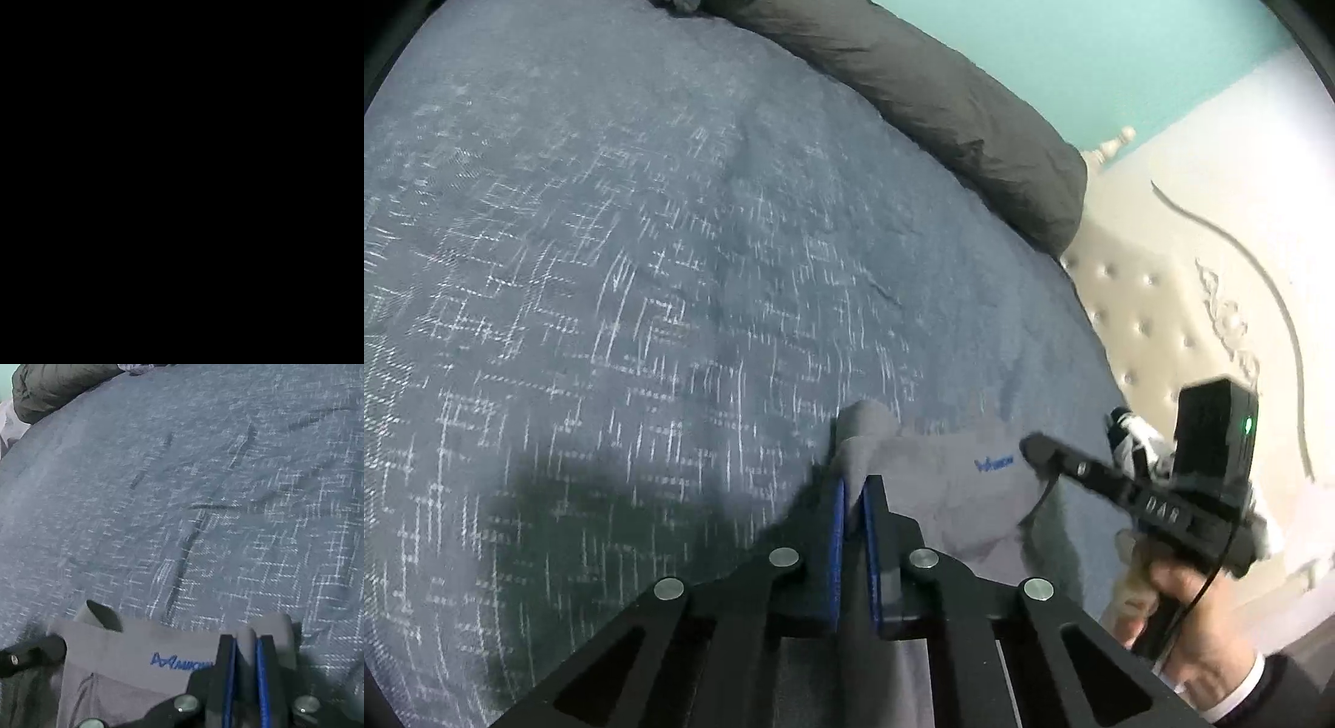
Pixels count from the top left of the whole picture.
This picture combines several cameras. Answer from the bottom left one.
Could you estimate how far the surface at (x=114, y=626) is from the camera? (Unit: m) 0.208 meters
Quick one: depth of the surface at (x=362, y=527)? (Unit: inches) 6.4 inches
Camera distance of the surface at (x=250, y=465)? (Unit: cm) 25.2 centimeters
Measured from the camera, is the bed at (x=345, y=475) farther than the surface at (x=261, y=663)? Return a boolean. true
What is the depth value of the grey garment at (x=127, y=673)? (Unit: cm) 17.4 centimeters
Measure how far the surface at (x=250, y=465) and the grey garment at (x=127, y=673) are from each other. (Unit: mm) 190 millimeters
